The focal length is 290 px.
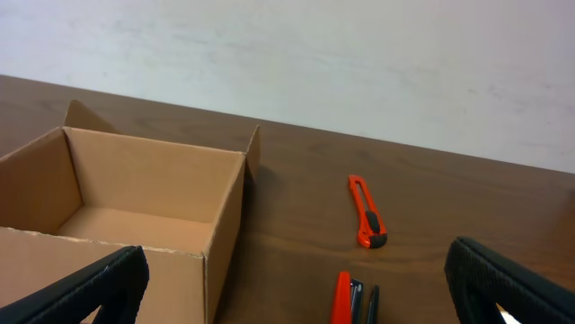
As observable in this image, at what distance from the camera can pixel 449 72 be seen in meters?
0.536

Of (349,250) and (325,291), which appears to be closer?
(325,291)

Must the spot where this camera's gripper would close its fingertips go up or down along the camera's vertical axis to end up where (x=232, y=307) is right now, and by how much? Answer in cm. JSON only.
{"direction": "down", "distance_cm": 9.6}

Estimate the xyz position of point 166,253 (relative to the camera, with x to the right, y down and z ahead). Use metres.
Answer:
(-0.072, 0.056, 0.177)

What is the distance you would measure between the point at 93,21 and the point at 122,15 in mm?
67

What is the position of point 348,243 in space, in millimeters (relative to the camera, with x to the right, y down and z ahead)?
(75, 98, 345)

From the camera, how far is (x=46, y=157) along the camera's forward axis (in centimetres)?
27.8

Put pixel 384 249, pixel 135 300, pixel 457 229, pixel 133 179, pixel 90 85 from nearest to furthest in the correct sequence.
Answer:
pixel 135 300 → pixel 133 179 → pixel 384 249 → pixel 457 229 → pixel 90 85

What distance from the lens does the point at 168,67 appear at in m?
0.604

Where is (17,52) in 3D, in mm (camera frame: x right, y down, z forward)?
(-590, -238, 639)

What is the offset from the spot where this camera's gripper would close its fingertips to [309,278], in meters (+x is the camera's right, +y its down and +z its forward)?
(0.025, 0.085, 0.201)

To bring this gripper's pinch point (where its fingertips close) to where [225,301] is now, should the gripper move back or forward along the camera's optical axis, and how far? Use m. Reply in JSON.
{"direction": "forward", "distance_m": 0.168}

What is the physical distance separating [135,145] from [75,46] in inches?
18.90

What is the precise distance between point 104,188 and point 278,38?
39.1 cm

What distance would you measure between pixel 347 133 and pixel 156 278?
1.876 feet

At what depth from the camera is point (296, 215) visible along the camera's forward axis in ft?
1.236

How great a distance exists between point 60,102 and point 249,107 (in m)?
0.379

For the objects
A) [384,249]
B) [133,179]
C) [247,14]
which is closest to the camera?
[133,179]

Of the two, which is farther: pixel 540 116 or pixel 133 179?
pixel 540 116

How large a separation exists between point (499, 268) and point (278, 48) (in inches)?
21.54

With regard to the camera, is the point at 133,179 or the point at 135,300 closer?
the point at 135,300

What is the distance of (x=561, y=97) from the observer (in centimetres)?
53.2

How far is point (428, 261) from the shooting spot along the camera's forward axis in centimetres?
33.6

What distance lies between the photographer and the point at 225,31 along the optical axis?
21.71 inches

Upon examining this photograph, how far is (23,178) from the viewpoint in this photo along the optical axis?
258mm

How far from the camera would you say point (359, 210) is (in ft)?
1.278

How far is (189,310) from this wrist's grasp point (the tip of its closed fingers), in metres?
0.147
